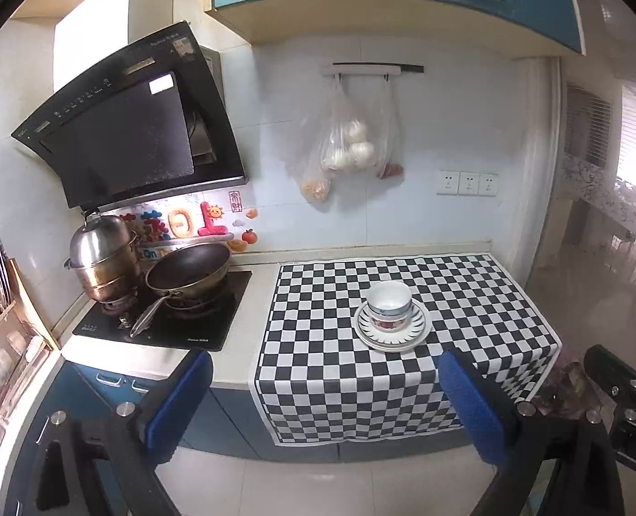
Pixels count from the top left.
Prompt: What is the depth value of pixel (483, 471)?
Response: In this image, the depth of pixel (483, 471) is roughly 81.2 centimeters.

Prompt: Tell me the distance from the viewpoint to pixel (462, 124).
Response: Pixel (462, 124) lies at roughly 78.1 centimeters from the camera.

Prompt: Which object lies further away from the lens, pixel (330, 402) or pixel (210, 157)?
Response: As for pixel (330, 402) and pixel (210, 157), the farther away is pixel (210, 157).

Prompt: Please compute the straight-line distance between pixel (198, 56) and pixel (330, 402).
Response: The actual distance between pixel (198, 56) and pixel (330, 402) is close to 88.0 centimeters.

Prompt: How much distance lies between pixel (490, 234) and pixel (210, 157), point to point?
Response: A string stretched from pixel (490, 234) to pixel (210, 157) would measure 108.9 centimeters.

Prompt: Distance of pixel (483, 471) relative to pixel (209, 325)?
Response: The Euclidean distance from pixel (209, 325) to pixel (483, 471) measures 132.4 centimeters.

